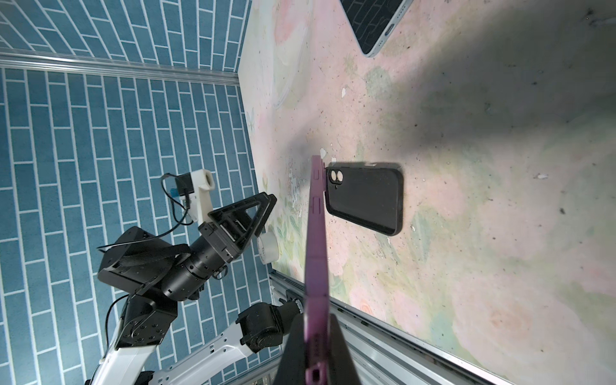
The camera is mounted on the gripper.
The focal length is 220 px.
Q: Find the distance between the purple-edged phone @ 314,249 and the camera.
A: 3.0 inches
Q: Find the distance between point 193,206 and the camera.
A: 12.2 inches
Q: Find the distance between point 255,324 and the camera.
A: 18.0 inches
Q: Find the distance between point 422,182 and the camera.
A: 8.6 inches
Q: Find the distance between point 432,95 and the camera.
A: 7.8 inches
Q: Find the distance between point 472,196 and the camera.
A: 7.1 inches
